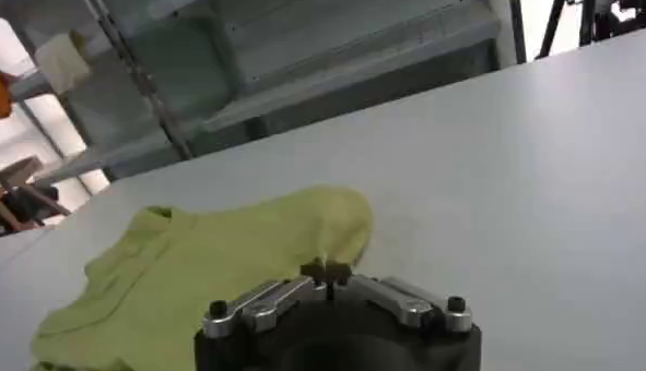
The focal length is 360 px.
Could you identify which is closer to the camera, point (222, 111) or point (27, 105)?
point (222, 111)

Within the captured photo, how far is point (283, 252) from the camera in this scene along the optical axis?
276 mm

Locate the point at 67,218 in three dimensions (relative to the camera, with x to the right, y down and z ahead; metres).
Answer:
(-0.445, 0.058, 0.616)

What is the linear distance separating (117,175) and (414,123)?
6.162 feet

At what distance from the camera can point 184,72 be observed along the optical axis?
3.863ft

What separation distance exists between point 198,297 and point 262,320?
0.16 m

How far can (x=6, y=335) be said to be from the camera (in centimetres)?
35.0

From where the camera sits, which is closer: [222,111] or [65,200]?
[222,111]

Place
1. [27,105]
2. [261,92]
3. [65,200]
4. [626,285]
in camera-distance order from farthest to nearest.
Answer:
1. [65,200]
2. [27,105]
3. [261,92]
4. [626,285]

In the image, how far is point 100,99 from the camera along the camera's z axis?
1664mm

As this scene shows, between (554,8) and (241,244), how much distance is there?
3.874 feet

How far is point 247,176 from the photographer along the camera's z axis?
45.4 centimetres

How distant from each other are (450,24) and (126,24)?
888 millimetres

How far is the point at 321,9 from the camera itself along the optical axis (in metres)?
1.25

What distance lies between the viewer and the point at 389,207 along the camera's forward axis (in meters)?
0.28

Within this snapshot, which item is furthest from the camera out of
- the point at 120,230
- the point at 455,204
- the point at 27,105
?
the point at 27,105

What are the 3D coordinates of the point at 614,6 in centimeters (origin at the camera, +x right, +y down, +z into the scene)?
(67.2, -41.3, 84.8)

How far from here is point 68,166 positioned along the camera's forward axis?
155.5 cm

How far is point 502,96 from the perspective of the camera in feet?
1.21

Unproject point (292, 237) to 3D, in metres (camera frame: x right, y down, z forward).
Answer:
(-0.024, 0.041, 0.284)

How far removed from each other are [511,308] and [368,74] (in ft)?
2.92

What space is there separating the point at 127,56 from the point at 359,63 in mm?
645

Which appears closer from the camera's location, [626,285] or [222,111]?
[626,285]
